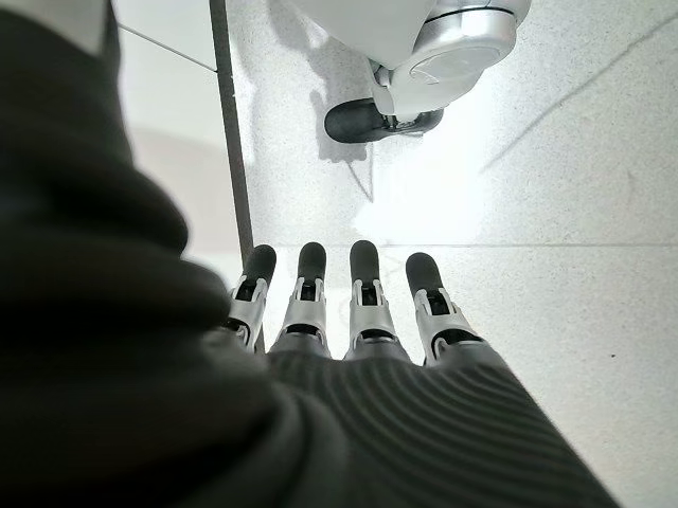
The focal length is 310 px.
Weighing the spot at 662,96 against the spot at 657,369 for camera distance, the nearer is the spot at 662,96.
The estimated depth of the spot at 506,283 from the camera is 20in.
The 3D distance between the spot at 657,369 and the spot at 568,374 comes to 5in.
